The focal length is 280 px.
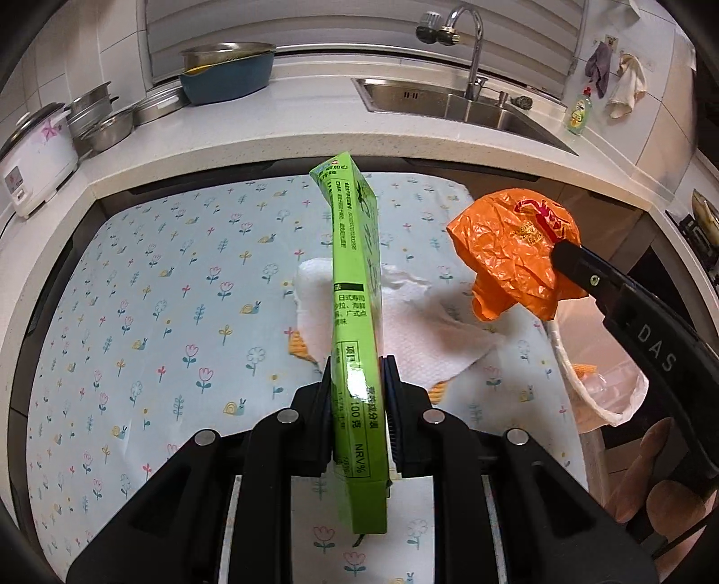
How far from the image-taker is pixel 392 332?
0.761 ft

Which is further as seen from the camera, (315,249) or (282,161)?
(282,161)

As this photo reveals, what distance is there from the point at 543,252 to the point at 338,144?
34.3cm

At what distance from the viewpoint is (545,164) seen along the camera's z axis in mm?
414

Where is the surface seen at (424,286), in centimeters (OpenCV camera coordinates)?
(6.5, -0.5, 27.7)

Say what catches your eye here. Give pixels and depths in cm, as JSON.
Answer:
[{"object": "long green wasabi box", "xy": [357, 287], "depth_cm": 9.1}, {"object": "flowered tablecloth", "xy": [157, 291], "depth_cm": 26.0}]

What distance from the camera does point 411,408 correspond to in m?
0.080

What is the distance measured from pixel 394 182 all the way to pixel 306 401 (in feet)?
1.251

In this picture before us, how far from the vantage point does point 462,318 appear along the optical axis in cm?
25.8

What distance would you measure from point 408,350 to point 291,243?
0.180 metres

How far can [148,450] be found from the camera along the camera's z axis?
15.8cm

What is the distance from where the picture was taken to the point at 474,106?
0.703 meters

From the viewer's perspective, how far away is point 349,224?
0.338ft

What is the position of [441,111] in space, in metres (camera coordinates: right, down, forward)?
(0.267, -0.598, 0.749)

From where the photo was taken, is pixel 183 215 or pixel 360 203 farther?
pixel 183 215

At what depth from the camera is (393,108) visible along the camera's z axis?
2.420 feet

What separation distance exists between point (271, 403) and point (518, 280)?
0.643ft

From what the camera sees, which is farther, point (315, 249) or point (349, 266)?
point (315, 249)
